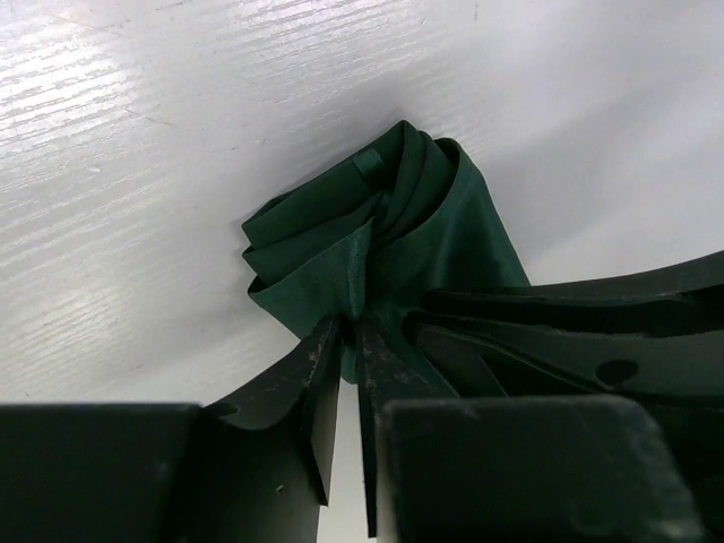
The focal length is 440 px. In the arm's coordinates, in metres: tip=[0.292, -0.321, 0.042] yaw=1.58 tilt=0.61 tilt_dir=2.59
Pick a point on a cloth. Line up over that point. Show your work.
Cloth: pixel (398, 223)
Spot straight below the gripper: (347, 326)
Gap right in the image ~ 0.020 m
Gap up in the image ~ 0.032 m
Image right, in the arm's axes = (cos(yaw), sin(yaw)) = (cos(1.58), sin(1.58)) = (-0.009, 1.000)
Image up, in the arm's axes = (-sin(yaw), cos(yaw)) = (-1.000, -0.009)
Move = gap right * image right + gap up * image up = 0.020 * (-0.009, 1.000) + 0.032 * (-1.000, -0.009) = (-0.032, 0.020) m
Goal = tip + move = (0.292, -0.321) + (-0.032, 0.020) = (0.260, -0.301) m
Length of the move = sqrt((-0.032)**2 + 0.020**2) = 0.038 m
Already lined up (within 0.02 m)? 0.038 >= 0.02, so no
